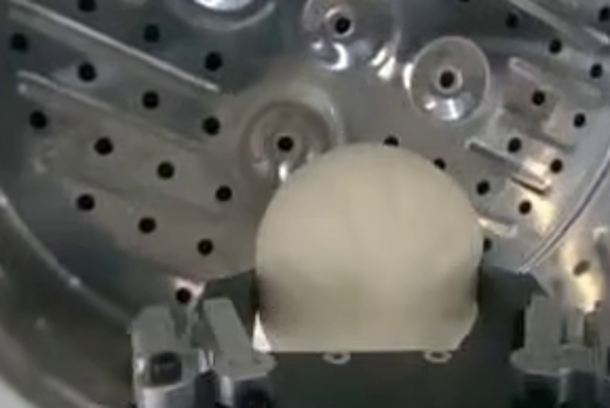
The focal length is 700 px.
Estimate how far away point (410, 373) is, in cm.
15.8
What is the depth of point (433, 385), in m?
0.154
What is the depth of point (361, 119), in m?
0.287
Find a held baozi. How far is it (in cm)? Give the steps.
Location: (366, 248)
Opposite edges: (256, 247), (482, 250)
Span in the image = √((482 - 256)² + (250 - 247)²) = 226 px
Physical span ≈ 7.2 cm
Distance from the camera = focal length · physical span / span in the image = 700 · 7.2 / 226 = 22.3 cm
